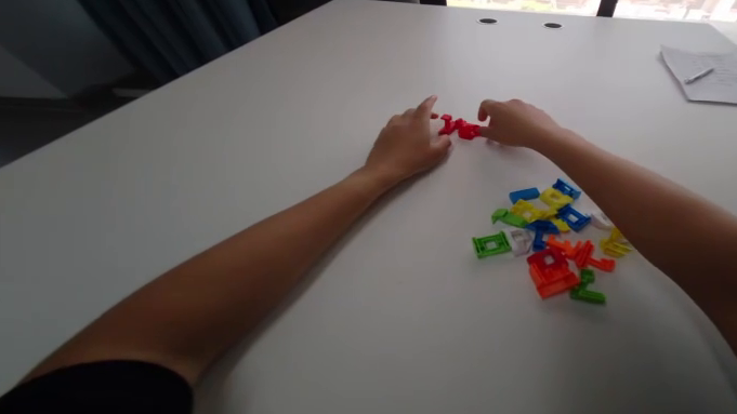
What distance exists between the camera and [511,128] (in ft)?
1.258

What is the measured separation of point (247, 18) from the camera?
1.672 metres

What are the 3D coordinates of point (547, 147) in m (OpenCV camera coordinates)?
(0.189, -0.079, 0.339)

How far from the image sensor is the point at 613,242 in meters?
0.329

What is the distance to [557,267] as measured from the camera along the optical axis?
0.324 m

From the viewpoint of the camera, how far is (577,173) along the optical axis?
1.012ft

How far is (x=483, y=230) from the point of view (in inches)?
15.16

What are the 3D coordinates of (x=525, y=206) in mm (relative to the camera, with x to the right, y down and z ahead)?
(174, 7, 381)

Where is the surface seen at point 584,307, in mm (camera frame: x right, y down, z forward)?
(195, 131, 311)

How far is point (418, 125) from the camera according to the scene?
442 millimetres

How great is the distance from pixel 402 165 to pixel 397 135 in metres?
0.060

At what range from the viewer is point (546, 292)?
0.321m

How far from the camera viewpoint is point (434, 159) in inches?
17.53
